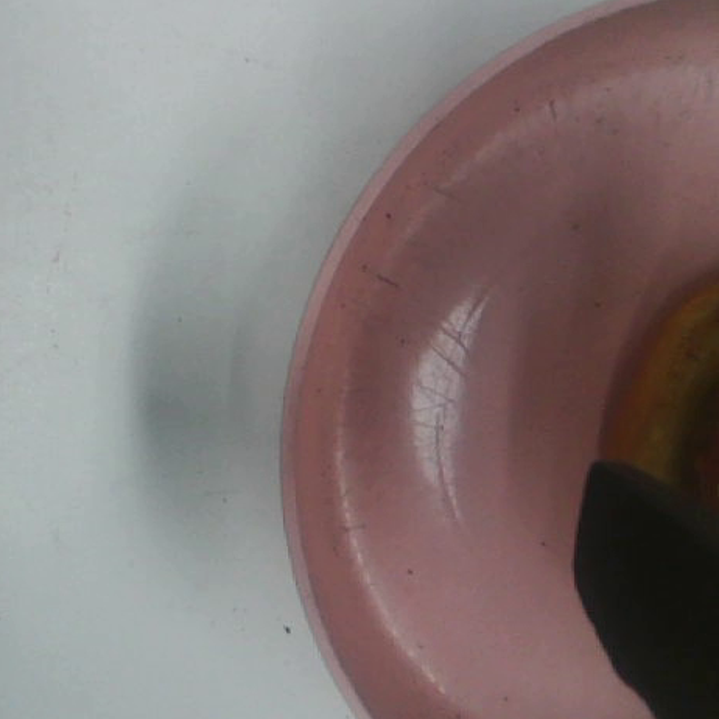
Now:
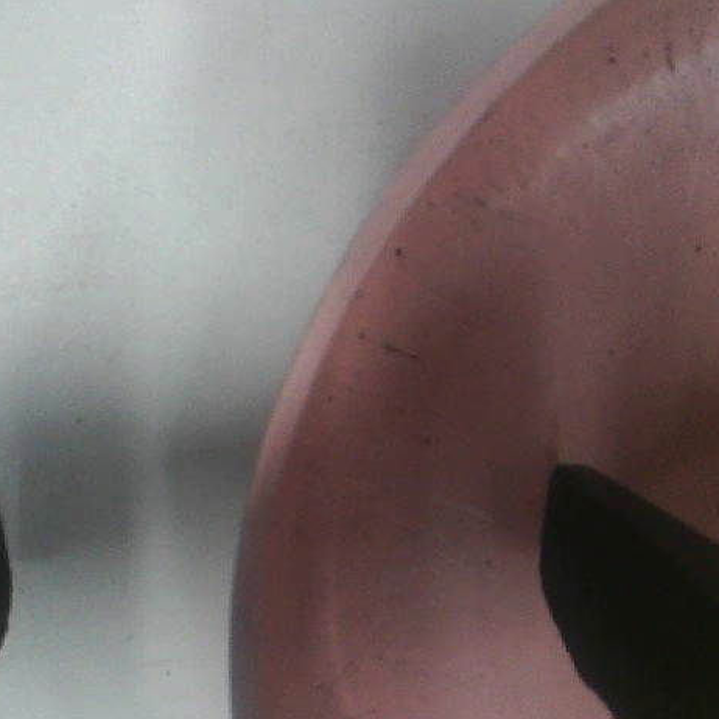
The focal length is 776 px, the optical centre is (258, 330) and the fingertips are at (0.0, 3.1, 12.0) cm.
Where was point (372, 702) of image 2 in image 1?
[363, 518]
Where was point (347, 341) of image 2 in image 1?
[354, 269]
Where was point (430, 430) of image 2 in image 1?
[404, 334]
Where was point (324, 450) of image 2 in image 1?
[337, 342]
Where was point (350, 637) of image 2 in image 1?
[350, 471]
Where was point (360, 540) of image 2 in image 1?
[358, 405]
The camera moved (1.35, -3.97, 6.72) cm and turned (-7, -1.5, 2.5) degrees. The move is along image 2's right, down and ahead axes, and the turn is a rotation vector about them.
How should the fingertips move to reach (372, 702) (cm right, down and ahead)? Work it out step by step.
Same point in image 1: (363, 518)
Lens distortion: small
With the camera's turn undone = (363, 518) rotated by (7, 1.5, -2.5) degrees = (387, 416)
Shift in y = 416 - 702 = -286 px
Pixels from centre = 416 - 330 = 86 px
Depth = (focal length × move down - pixels from centre × move ahead) / shift = (776 × (-3.97) - 86 × 6.72) / (-286) = (-3080.72 - 577.92) / (-286) = -3658.64 / (-286) = 12.8 cm
Right of the camera = (x - centre x) × depth / focal length = (372 - 258) × 12.8 / 776 = 1.9 cm
Down from the camera = (y - centre y) × depth / focal length = (702 - 330) × 12.8 / 776 = 6.1 cm
From the fingertips = (right, down, depth) - fingertips = (1.9, 6.1, 12.8) - (0.0, 3.1, 12.0) = (1.9, 3.0, 0.8) cm
Between the fingers? no
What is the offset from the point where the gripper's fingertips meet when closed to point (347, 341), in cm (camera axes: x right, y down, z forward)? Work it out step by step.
Same point in image 1: (354, 269)
Lens distortion: small
With the camera's turn undone = (354, 269) rotated by (7, 1.5, -2.5) degrees = (372, 167)
Shift in y = 167 - 341 = -174 px
Pixels from centre = 167 - 330 = -163 px
Depth = (focal length × move down - pixels from centre × move ahead) / shift = (776 × (-3.97) - (-163) × 6.72) / (-174) = (-3080.72 - (-1095.36)) / (-174) = -1985.36 / (-174) = 11.4 cm
Right of the camera = (x - centre x) × depth / focal length = (347 - 258) × 11.4 / 776 = 1.3 cm
Down from the camera = (y - centre y) × depth / focal length = (341 - 330) × 11.4 / 776 = 0.2 cm
From the fingertips = (right, down, depth) - fingertips = (1.3, 0.2, 11.4) - (0.0, 3.1, 12.0) = (1.3, -2.9, -0.6) cm
Between the fingers? no
